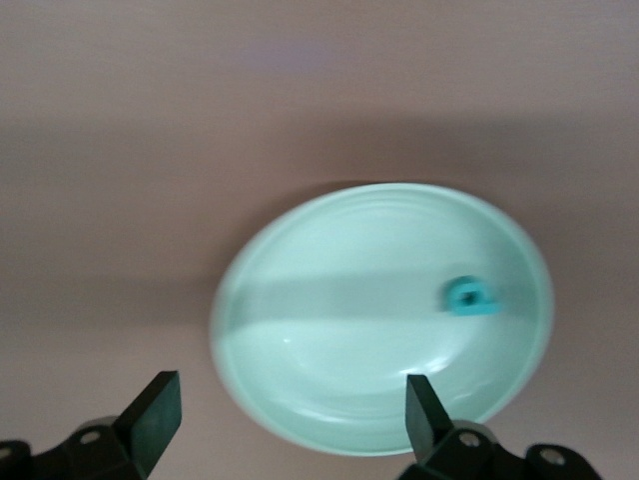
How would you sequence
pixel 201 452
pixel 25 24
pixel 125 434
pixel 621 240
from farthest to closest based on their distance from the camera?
pixel 201 452, pixel 621 240, pixel 25 24, pixel 125 434

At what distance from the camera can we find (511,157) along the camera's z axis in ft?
0.705

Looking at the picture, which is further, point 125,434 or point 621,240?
point 621,240

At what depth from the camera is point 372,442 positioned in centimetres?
27.6

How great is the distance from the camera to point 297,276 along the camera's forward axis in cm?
23.5

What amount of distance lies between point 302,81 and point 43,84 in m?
0.131

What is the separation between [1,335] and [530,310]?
34.0 cm

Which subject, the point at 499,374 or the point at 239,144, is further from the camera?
the point at 499,374

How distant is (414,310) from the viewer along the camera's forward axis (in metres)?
0.249

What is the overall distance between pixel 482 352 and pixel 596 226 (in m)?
0.105

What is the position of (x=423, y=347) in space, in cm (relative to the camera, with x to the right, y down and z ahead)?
(6.9, 7.1, 26.0)

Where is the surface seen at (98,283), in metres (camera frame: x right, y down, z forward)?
(-0.140, 0.026, 0.239)

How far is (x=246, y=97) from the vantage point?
7.82 inches

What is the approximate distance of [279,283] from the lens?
0.772 ft

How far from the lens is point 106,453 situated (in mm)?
100

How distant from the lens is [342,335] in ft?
0.834

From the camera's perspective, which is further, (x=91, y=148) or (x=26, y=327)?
(x=26, y=327)

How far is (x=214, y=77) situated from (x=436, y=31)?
11.3cm

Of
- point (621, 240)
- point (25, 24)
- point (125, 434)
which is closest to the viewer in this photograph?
point (125, 434)

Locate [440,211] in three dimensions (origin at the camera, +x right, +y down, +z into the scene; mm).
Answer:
(67, -17, 218)

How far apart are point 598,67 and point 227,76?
191 mm

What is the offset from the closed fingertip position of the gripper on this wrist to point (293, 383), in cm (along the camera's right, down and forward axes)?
(-0.9, 3.7, 10.1)

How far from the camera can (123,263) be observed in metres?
0.234

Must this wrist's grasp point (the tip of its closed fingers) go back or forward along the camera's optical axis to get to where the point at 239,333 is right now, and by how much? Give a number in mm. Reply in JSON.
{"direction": "forward", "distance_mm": 74}

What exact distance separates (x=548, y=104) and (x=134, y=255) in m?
0.250

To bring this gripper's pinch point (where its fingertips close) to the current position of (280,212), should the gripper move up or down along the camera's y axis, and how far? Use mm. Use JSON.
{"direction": "up", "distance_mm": 77}

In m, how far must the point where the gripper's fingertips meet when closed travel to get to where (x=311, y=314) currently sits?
0.084
